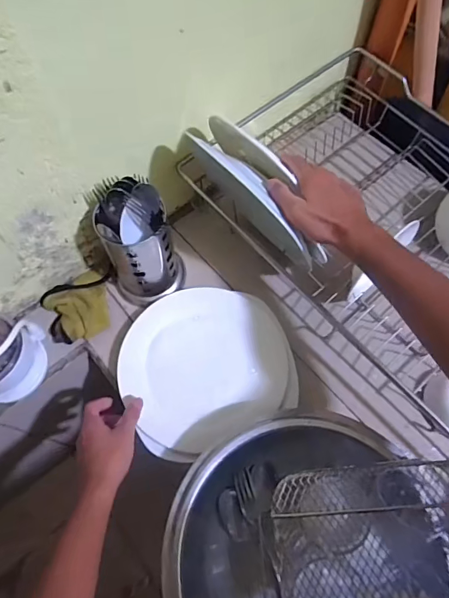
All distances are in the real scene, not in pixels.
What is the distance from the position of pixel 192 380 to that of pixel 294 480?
9.94 inches

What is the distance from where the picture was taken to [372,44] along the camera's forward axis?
2.567ft

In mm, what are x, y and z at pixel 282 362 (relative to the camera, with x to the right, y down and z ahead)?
(87, 95, 614)

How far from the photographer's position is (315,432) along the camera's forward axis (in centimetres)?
57.6

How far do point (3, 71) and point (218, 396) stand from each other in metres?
0.465

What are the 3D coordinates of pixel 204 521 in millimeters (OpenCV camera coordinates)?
(-24, 265, 487)

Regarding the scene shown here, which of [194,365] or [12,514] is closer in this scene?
[194,365]

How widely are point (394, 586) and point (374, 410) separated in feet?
0.727

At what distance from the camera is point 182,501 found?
470 millimetres

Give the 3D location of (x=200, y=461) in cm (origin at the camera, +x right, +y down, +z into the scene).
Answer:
(-2.9, 19.7, 49.8)

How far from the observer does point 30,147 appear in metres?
0.472

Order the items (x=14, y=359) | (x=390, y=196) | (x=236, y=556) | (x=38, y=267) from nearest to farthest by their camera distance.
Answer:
(x=236, y=556)
(x=14, y=359)
(x=38, y=267)
(x=390, y=196)

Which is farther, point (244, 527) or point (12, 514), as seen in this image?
point (12, 514)

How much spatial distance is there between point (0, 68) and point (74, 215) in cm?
22.1

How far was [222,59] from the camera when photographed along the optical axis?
790 millimetres

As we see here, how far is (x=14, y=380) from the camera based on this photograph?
614 mm

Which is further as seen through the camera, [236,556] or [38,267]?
[38,267]

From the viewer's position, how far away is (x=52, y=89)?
765 mm

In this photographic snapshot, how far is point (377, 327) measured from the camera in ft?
2.126

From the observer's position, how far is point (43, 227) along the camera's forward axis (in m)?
0.568

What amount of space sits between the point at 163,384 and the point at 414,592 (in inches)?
15.30

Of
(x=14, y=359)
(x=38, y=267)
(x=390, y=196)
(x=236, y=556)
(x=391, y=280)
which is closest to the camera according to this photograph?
(x=391, y=280)

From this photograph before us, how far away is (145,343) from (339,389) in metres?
0.304
